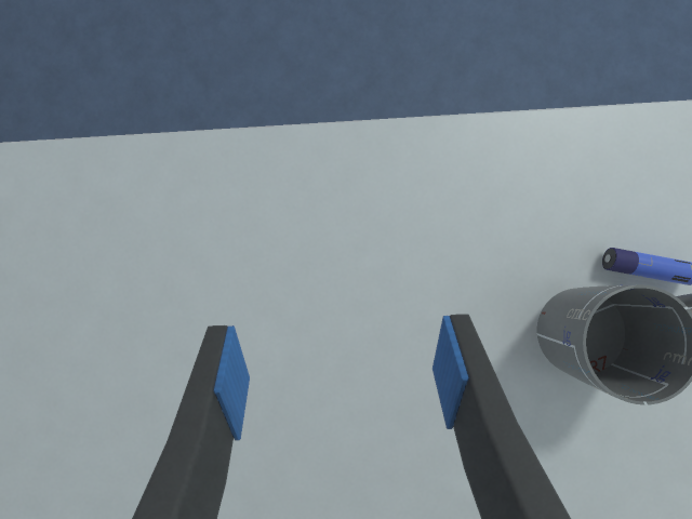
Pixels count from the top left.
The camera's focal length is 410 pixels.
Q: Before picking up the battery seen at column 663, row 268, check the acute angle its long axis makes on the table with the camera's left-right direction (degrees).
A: 11
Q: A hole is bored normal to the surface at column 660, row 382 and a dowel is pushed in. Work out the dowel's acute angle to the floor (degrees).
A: 1
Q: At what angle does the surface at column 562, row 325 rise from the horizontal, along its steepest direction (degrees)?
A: 88
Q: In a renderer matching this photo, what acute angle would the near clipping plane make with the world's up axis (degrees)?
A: 87
